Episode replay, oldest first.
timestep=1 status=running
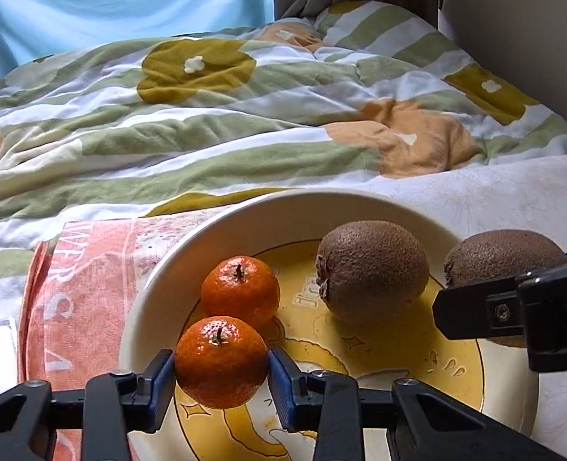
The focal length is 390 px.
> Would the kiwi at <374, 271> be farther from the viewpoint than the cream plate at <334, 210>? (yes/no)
No
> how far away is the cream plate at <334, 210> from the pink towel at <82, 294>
Approx. 16.3 cm
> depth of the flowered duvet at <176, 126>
Approx. 66.7 cm
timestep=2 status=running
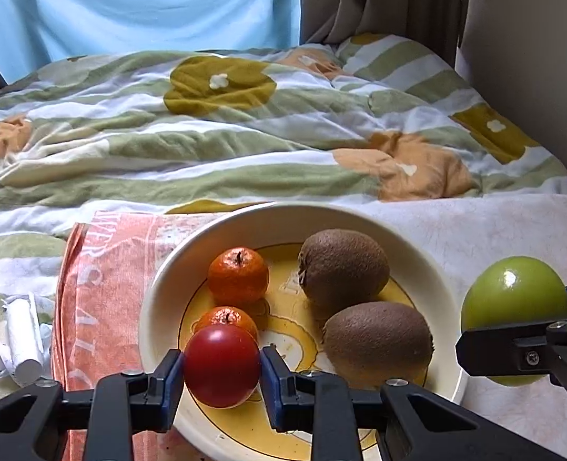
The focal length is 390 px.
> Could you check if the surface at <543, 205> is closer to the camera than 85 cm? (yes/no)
Yes
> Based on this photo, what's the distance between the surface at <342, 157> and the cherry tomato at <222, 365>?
Approx. 62.3 cm
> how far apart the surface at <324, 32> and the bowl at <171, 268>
Approx. 120.7 cm
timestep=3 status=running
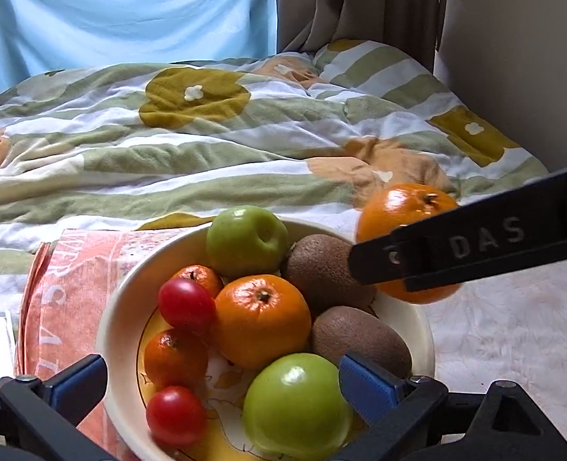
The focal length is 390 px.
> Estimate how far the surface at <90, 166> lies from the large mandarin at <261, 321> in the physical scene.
Approx. 61.3 cm
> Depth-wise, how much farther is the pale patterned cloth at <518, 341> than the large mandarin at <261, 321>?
Approx. 5.7 cm
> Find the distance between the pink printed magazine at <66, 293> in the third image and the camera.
Approx. 26.1 cm
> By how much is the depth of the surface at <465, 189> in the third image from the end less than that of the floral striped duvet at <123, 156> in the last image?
40.4 cm
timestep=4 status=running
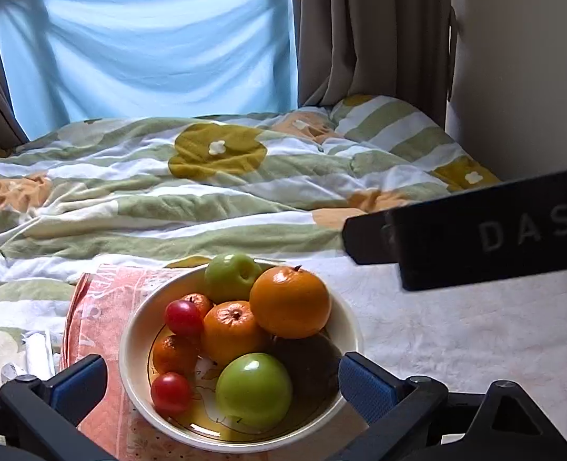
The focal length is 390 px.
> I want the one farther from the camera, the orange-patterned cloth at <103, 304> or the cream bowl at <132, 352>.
The orange-patterned cloth
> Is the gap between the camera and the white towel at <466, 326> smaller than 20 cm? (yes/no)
No
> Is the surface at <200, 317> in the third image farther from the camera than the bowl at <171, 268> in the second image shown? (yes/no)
No
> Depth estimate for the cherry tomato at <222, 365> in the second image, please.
Approx. 12.9 cm
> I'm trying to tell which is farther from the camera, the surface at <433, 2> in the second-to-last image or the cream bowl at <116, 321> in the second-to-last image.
The surface at <433, 2> in the second-to-last image
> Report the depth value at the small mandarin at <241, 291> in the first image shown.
Approx. 18.2 cm
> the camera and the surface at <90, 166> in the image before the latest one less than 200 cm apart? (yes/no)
Yes
